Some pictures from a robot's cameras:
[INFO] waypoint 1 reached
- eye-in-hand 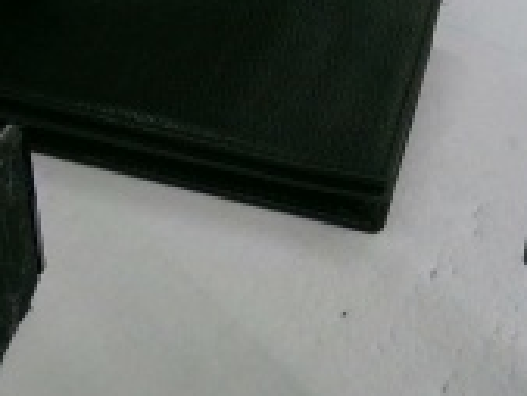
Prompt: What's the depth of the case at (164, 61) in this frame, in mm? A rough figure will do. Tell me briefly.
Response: Roughly 213 mm.

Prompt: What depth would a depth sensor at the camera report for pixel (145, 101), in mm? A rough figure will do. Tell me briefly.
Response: Somewhere near 199 mm.

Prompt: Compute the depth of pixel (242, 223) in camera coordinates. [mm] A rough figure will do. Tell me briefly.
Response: Roughly 191 mm.

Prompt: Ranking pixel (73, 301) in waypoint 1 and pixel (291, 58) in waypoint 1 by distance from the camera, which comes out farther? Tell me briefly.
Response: Pixel (291, 58) in waypoint 1, I'd say.

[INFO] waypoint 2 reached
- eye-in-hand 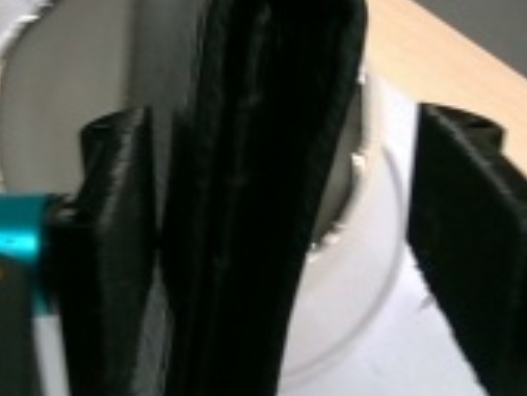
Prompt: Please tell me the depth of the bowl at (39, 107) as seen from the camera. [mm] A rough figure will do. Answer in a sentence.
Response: I'd say 234 mm.

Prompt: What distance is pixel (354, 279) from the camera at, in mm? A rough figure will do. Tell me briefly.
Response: 283 mm.

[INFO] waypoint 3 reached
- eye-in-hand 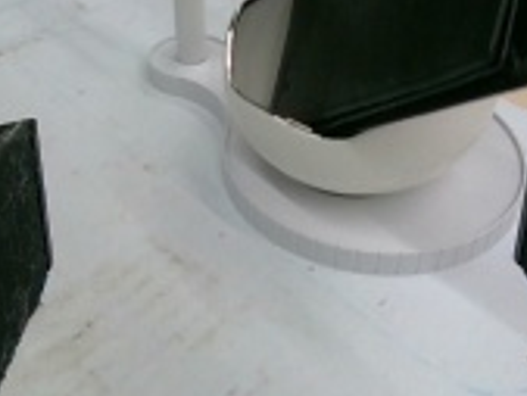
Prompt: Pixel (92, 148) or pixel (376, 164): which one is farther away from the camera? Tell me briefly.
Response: Farther: pixel (92, 148)

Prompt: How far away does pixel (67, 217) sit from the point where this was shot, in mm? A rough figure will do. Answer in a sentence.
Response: It's roughly 357 mm from the lens.

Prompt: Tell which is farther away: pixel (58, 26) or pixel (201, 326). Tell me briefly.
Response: Looks like pixel (58, 26).

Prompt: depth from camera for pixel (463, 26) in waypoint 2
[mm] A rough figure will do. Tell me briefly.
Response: 1268 mm.

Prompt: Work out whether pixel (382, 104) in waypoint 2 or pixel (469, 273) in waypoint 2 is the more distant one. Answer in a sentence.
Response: Pixel (382, 104) in waypoint 2 is further away.

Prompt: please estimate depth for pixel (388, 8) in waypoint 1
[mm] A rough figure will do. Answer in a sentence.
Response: The depth is 236 mm.

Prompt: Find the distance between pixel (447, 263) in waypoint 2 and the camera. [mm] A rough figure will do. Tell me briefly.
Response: Close to 104 mm.

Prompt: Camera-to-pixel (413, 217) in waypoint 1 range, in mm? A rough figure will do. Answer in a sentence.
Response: The depth is 194 mm.

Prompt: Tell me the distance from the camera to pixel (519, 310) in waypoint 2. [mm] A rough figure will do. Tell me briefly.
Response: 85 mm from the camera.

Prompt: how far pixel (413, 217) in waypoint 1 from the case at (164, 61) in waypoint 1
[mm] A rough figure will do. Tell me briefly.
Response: About 90 mm apart.

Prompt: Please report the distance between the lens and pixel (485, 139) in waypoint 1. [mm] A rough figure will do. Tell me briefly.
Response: Somewhere near 218 mm.

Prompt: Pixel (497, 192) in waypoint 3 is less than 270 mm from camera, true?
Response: nope

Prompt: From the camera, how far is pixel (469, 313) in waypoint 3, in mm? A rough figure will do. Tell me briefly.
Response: Approximately 317 mm.

